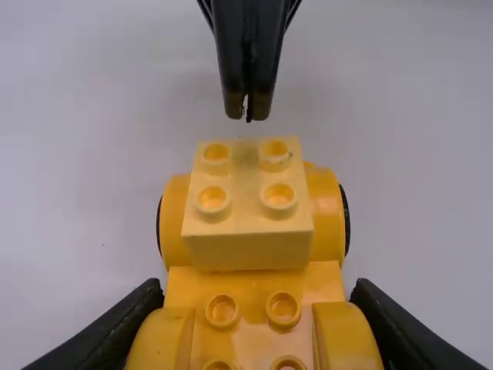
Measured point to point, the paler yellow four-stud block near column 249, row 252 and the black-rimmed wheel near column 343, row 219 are 30 millimetres apart.
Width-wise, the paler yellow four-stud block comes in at 32 millimetres.
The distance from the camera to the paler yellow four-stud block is 78 millimetres.
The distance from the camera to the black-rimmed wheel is 88 millimetres.
